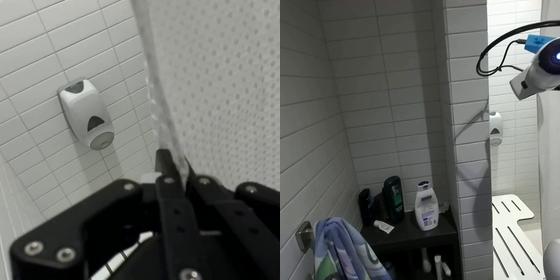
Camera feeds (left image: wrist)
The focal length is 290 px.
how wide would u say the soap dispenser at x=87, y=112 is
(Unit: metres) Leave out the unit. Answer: 0.168
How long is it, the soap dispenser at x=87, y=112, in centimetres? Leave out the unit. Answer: 31.7
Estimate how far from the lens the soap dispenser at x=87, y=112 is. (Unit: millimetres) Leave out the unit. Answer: 1121
